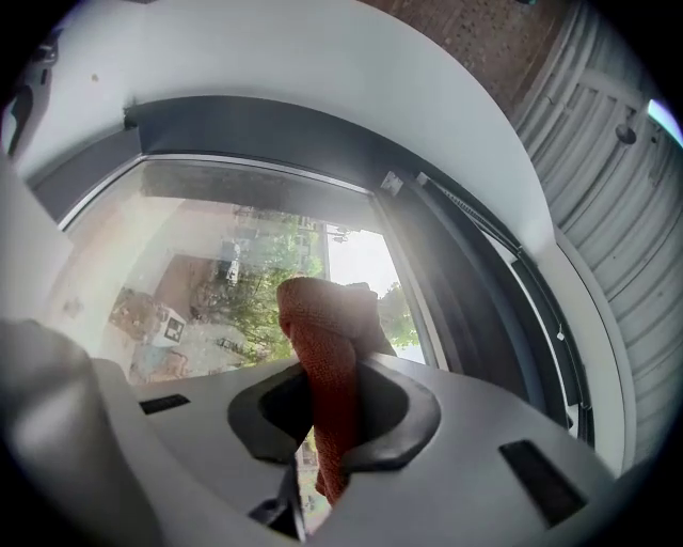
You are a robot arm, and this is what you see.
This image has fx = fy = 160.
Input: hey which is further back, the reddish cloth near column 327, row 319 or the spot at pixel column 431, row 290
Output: The spot at pixel column 431, row 290.
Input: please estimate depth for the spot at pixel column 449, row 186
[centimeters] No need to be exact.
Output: 37 centimeters.
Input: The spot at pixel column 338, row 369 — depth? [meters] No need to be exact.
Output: 0.07 meters.
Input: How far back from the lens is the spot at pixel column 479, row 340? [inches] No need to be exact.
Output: 5 inches.
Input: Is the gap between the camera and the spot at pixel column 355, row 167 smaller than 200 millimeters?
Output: No.
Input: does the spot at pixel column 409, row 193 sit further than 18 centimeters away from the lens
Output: Yes.
